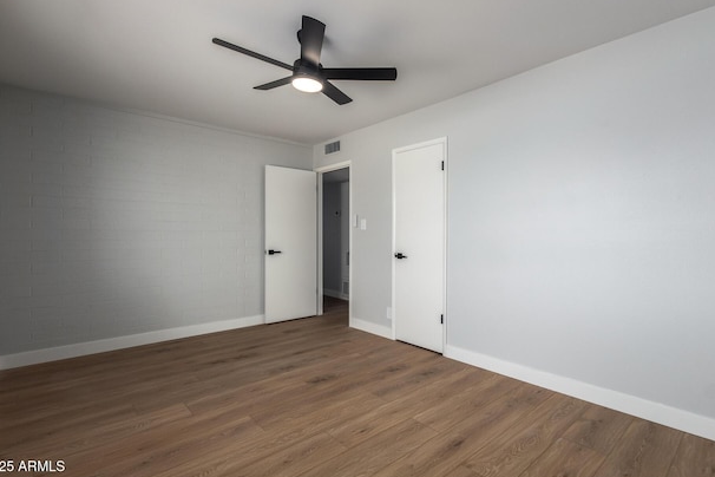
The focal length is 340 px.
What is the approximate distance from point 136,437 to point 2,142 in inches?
121

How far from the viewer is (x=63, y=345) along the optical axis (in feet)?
11.5

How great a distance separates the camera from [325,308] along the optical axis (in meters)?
5.92

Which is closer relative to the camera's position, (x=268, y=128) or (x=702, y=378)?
(x=702, y=378)

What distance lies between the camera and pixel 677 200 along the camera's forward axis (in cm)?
224

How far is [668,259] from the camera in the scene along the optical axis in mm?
2279

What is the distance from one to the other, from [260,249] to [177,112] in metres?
2.00

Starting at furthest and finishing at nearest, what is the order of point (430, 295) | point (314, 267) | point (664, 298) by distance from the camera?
point (314, 267) > point (430, 295) > point (664, 298)

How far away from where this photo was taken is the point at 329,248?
7.26 m

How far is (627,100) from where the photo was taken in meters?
2.44

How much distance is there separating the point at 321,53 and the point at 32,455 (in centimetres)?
321

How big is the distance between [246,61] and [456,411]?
10.3 ft

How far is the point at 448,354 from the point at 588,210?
6.13 ft

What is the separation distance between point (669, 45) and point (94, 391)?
4.94 meters

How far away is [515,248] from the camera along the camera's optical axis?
3.04 metres

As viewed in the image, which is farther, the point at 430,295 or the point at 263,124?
the point at 263,124

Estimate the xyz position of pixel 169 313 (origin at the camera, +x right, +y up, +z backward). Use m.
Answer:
(-2.27, -0.90, -4.15)

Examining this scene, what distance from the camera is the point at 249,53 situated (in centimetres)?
217

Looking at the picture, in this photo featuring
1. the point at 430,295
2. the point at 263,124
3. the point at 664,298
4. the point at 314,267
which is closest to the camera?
the point at 664,298

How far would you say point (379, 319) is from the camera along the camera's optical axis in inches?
171

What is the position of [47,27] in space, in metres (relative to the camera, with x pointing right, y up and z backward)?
(-2.12, 1.44, -2.34)

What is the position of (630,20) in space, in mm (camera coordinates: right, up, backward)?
(1798, 1434, -2244)

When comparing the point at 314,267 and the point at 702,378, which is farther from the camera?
the point at 314,267
